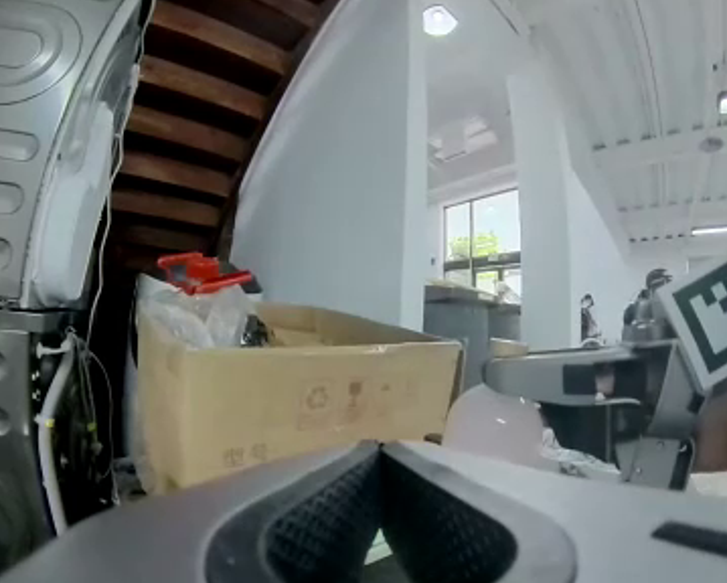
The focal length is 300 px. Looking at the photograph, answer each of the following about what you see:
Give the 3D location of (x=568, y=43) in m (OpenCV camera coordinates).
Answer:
(1.315, -1.645, 1.444)

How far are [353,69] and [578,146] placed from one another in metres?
2.45

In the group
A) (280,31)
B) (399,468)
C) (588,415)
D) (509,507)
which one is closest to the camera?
(509,507)

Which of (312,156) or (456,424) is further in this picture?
(312,156)

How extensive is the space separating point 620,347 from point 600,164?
367.0cm

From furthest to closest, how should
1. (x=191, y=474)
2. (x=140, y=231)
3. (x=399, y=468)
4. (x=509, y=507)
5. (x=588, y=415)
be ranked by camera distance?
(x=140, y=231) > (x=191, y=474) > (x=588, y=415) > (x=399, y=468) > (x=509, y=507)

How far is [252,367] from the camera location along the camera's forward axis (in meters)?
0.33

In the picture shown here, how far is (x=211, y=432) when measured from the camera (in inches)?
12.12

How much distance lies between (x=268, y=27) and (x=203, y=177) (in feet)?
3.11

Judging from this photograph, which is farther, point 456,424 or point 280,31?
point 280,31

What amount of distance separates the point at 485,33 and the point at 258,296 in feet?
5.86

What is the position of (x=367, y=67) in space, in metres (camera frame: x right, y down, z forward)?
(0.009, -0.938, 1.121)

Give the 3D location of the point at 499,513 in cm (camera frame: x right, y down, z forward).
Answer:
(3.2, 5.3, 5.9)

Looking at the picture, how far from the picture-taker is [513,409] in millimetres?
205

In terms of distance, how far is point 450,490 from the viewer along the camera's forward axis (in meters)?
0.07

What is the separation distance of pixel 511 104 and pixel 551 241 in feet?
2.94

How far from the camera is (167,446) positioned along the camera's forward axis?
12.08 inches

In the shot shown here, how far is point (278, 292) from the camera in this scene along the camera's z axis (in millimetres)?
1506

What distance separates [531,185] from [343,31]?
130.7 centimetres

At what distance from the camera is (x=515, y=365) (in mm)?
196

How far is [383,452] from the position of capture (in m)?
0.10

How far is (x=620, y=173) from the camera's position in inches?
115.44

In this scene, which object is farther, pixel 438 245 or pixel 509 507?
pixel 438 245
